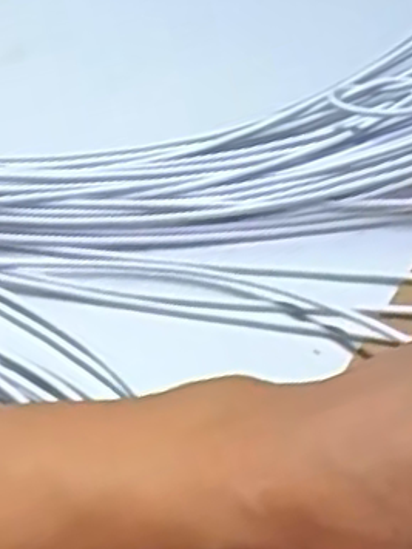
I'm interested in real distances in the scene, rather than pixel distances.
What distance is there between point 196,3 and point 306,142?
259mm

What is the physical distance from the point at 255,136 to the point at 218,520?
0.231 metres

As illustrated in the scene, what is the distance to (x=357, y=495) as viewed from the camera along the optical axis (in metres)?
0.253

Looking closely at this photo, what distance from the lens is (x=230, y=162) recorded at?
17.81 inches

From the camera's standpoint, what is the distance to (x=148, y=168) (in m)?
0.454

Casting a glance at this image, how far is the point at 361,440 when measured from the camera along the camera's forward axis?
0.260 metres

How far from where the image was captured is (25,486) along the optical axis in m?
0.290

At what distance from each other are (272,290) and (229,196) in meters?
0.052

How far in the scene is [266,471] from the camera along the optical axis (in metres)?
0.273

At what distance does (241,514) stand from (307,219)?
19.2 cm

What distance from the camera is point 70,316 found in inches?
16.63

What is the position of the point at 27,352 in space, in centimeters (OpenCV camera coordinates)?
(-7.3, 3.1, 41.5)

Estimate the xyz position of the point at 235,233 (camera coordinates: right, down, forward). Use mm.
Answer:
(13, -19, 438)

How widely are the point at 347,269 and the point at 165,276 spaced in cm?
8.0

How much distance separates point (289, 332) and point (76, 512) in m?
0.148

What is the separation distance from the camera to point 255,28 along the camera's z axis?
67.8 centimetres

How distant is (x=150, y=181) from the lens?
45.0 cm

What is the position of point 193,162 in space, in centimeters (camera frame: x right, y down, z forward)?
(-0.6, -5.2, 45.1)
